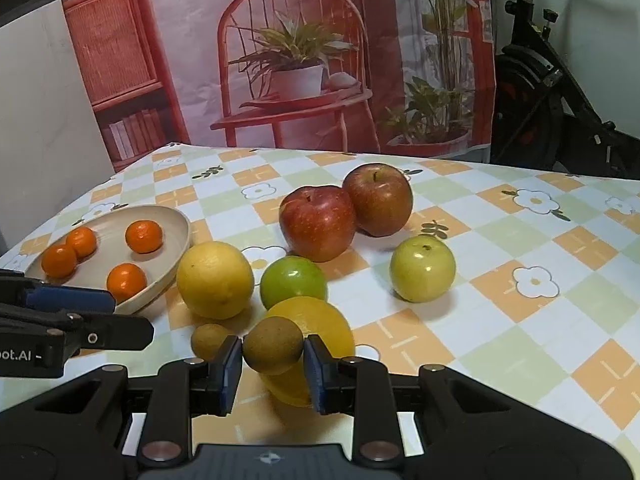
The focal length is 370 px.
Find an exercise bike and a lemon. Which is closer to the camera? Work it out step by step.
Exercise bike: at (531, 136), depth ~ 102.7 cm
Lemon: at (215, 282), depth ~ 24.3 cm
Depths: 24.3 < 102.7
Closer: lemon
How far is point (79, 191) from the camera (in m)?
1.167
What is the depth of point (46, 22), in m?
0.847
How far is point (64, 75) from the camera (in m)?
0.954
